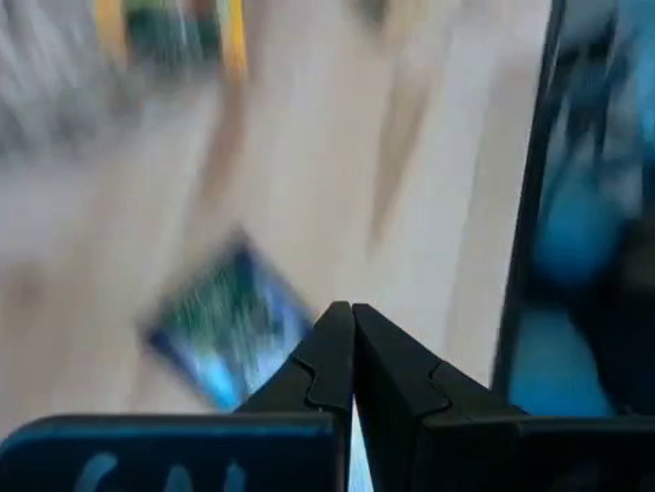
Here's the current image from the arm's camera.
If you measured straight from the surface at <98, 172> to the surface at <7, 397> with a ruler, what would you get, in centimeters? approx. 9.4 cm
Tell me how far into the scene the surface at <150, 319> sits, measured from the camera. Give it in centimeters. approx. 19.0 cm
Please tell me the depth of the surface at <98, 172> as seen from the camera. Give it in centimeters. approx. 18.3 cm
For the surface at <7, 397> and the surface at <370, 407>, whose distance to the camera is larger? the surface at <7, 397>
